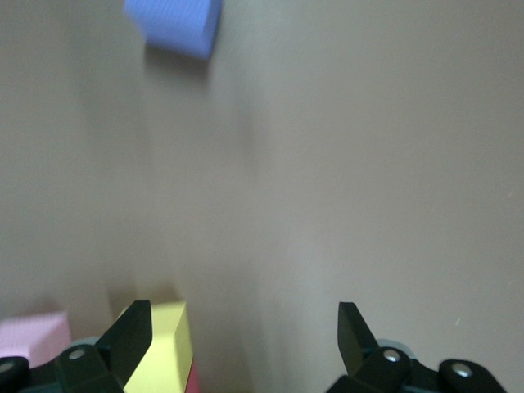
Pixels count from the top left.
| planar end effector move to the purple block at pixel <174, 24> | left: 0.06 meters, up: 0.19 meters |
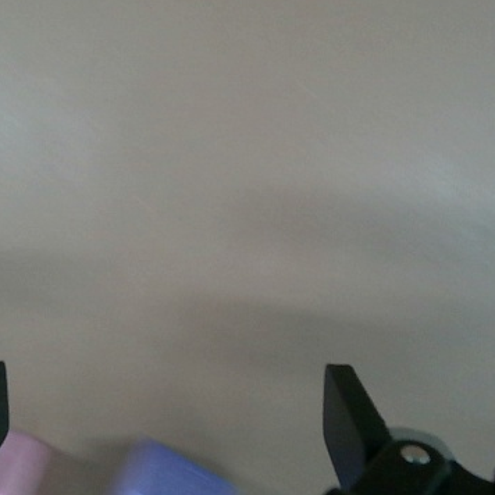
| planar end effector move to the loose pink cube at pixel <21, 477> | left: 0.09 meters, down: 0.10 meters |
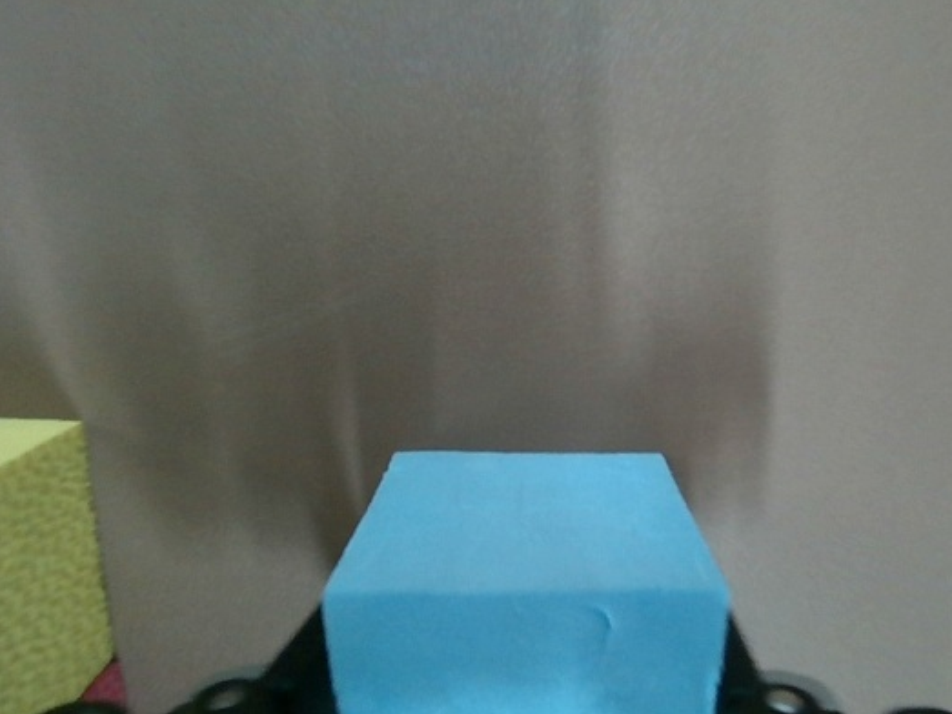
| planar end effector move to the blue cube at pixel <528, 554> | right: 0.00 meters, up: 0.04 meters |
